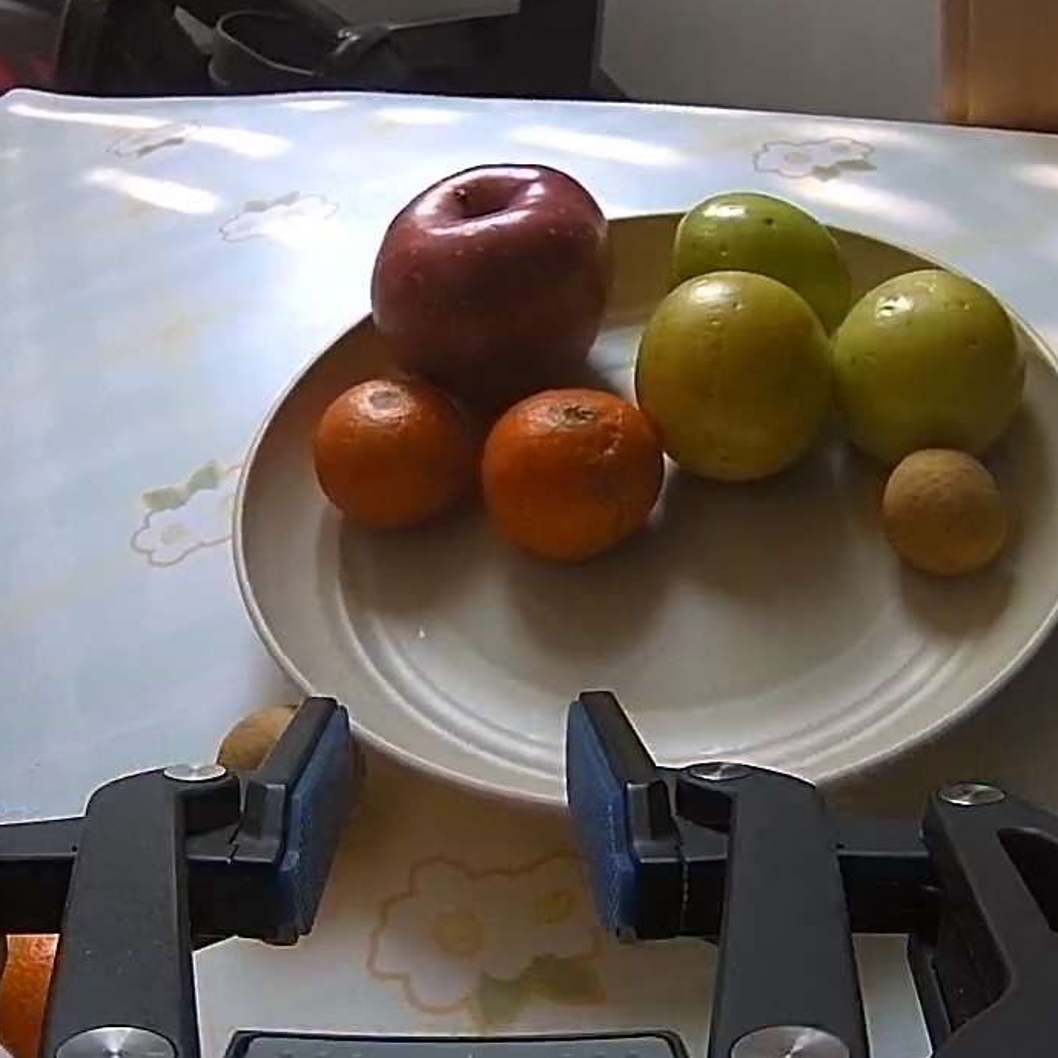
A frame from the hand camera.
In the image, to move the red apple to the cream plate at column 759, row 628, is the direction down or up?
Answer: down
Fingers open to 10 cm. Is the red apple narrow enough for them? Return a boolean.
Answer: true
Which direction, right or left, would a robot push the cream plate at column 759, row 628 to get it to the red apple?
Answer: left
